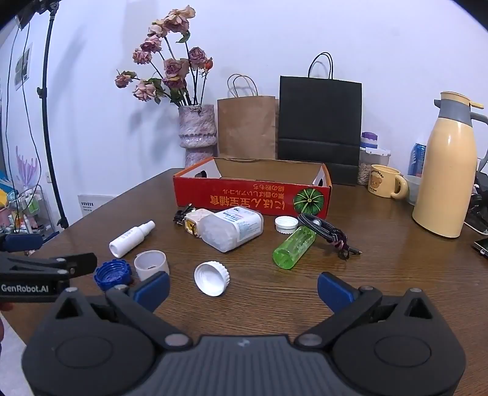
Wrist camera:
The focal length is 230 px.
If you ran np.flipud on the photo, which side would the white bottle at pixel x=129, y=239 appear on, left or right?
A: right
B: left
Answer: B
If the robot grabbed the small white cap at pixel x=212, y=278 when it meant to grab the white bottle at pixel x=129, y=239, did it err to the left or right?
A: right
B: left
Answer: A
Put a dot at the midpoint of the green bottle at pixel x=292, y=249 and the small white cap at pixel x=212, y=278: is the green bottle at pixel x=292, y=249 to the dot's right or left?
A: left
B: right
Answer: B
